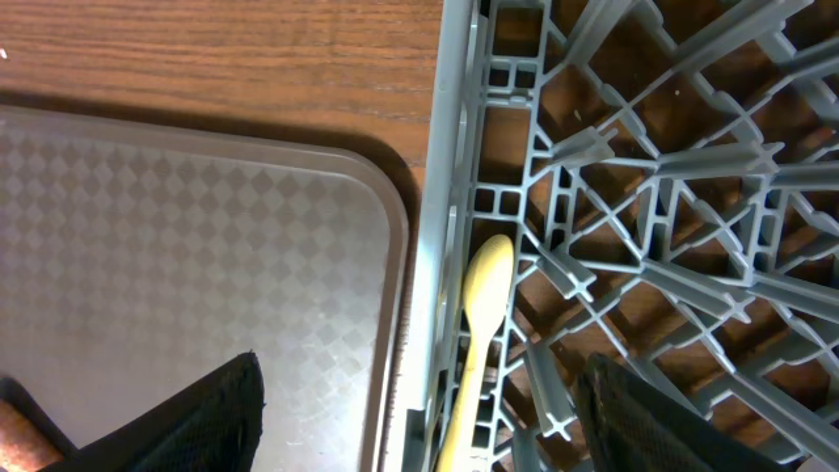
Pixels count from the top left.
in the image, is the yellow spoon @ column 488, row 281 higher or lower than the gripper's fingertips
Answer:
The yellow spoon @ column 488, row 281 is higher in the image.
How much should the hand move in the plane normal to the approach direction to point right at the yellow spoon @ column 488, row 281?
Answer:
It's 3.6 cm to the right and 4.0 cm down in the gripper's frame.
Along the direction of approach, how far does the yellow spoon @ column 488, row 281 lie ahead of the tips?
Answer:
Still 11.4 cm.
